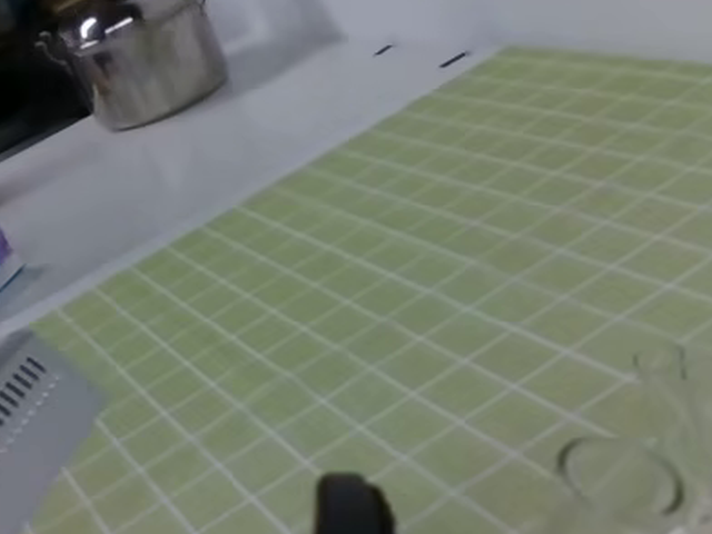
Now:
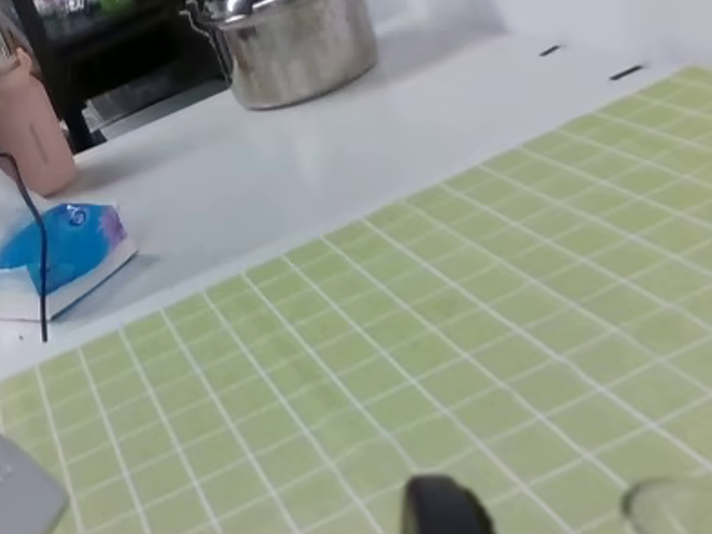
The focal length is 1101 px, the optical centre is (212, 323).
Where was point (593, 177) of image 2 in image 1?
[436, 145]
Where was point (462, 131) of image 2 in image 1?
[315, 124]
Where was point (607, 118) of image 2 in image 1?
[442, 97]
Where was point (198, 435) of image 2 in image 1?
[112, 404]
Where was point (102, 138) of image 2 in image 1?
out of view
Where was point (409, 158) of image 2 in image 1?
[270, 152]
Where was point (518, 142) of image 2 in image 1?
[367, 126]
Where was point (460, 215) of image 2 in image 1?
[324, 191]
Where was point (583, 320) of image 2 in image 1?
[445, 258]
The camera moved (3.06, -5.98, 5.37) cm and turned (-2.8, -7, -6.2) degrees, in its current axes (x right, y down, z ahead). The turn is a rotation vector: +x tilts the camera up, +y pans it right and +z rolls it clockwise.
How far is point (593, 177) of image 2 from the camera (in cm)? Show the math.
In image 1: (436, 145)
Lens distortion: small
Corrected for the turn = (436, 145) rotated by (2.8, 7, 6.2) degrees = (605, 116)
Disparity in y = 116 - 177 = -61 px
Pixels from centre = 116 - 323 = -207 px
Depth = (focal length * move down - pixels from centre * move ahead) / disparity = (1101 * (-5.98) - (-207) * 5.37) / (-61) = (-6583.98 - (-1111.59)) / (-61) = -5472.39 / (-61) = 89.7 cm
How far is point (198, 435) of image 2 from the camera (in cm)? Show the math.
In image 1: (112, 404)
Lens distortion: small
Corrected for the turn = (112, 404) rotated by (2.8, 7, 6.2) degrees = (241, 346)
Disparity in y = 346 - 435 = -89 px
Pixels from centre = 346 - 323 = 23 px
Depth = (focal length * move down - pixels from centre * move ahead) / disparity = (1101 * (-5.98) - 23 * 5.37) / (-89) = (-6583.98 - 123.51) / (-89) = -6707.49 / (-89) = 75.4 cm
